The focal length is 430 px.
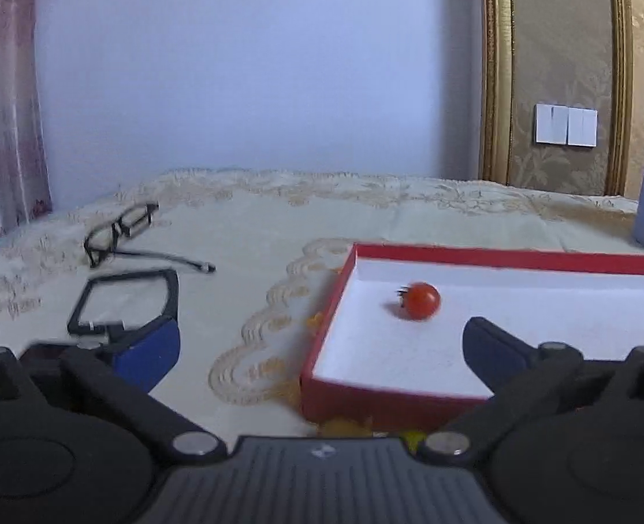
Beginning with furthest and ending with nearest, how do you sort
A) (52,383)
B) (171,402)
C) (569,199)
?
(569,199)
(171,402)
(52,383)

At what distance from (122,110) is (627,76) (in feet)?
4.307

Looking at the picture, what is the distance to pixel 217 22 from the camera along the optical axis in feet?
3.008

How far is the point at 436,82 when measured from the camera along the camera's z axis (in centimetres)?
93.9

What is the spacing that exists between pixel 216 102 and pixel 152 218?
55.6 cm

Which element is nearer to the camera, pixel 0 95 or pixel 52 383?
pixel 52 383

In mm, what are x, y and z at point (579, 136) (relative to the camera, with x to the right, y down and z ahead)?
(615, -281, 860)

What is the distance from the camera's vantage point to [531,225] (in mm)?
510

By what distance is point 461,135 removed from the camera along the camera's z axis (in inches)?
38.73

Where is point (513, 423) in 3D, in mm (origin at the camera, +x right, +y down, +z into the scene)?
(33, 29, 66)

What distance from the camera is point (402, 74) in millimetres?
939

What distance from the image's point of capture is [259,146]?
1030 mm

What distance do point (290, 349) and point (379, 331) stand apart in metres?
0.066

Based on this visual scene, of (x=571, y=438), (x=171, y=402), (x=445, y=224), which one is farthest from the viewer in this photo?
(x=445, y=224)

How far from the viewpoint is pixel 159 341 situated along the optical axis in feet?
0.395

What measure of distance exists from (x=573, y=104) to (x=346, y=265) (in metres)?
0.841

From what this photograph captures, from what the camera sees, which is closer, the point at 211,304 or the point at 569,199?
the point at 211,304

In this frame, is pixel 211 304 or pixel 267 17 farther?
pixel 267 17

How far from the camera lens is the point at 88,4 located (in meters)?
0.903

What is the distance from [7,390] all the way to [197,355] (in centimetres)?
21.7

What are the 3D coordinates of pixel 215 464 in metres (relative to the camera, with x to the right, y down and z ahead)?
(-0.016, 0.031, 0.059)

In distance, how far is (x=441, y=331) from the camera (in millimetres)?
305

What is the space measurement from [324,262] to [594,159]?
84.0 cm
